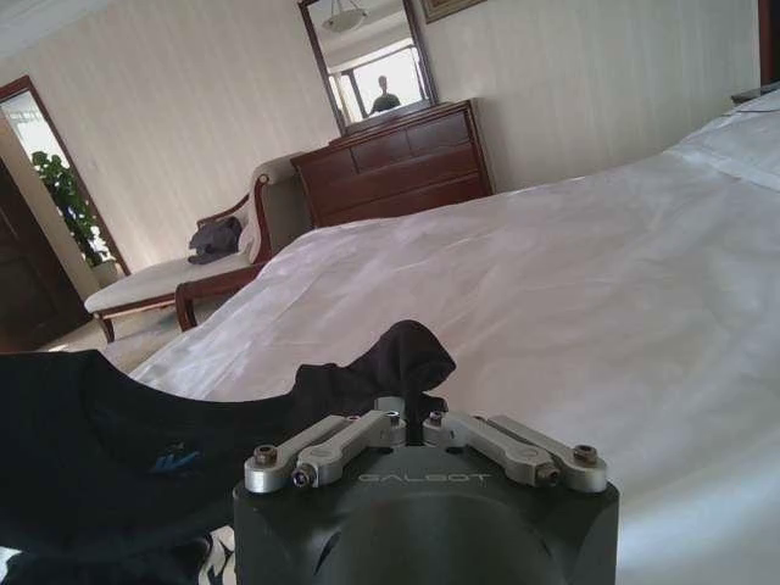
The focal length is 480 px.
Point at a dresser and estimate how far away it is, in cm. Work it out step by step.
Pixel: (416, 163)
Edge pixels: (305, 190), (481, 146)
Size in pixels = √((481 − 305)² + (190 − 146)²) = 181 px
True size ≈ 113.4 cm
Depth = focal length × true size / size in pixels = 480 × 113.4 / 181 = 300.7 cm
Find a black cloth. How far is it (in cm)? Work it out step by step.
Pixel: (215, 240)
Edge pixels: (190, 248), (240, 232)
Size in pixels = √((240 − 190)² + (248 − 232)²) = 52 px
True size ≈ 38.1 cm
Depth = focal length × true size / size in pixels = 480 × 38.1 / 52 = 351.7 cm
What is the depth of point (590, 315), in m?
0.56
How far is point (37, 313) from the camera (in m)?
4.25
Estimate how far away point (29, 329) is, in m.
4.17
